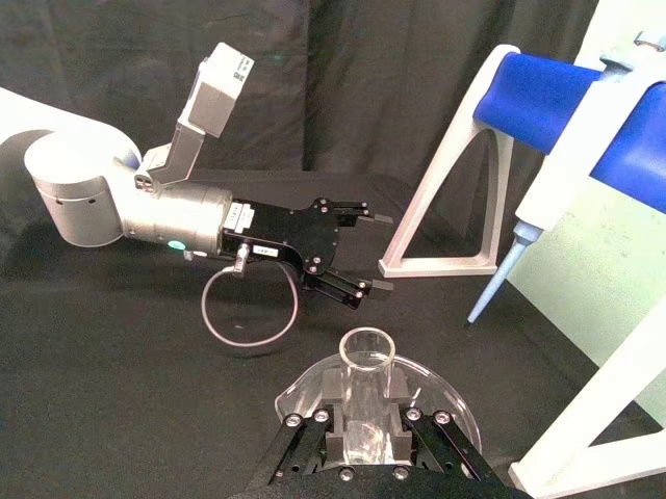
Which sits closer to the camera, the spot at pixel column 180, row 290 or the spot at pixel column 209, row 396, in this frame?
spot at pixel column 209, row 396
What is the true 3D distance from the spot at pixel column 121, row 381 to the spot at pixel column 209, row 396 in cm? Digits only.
7.5
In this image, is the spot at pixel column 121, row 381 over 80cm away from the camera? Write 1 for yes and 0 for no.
0
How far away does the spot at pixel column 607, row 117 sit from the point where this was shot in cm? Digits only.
26.8
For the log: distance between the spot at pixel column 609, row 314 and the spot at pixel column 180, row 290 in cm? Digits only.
72.5
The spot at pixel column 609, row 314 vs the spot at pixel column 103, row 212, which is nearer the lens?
spot at pixel column 103, row 212
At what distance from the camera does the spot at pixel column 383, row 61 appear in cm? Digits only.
72.9
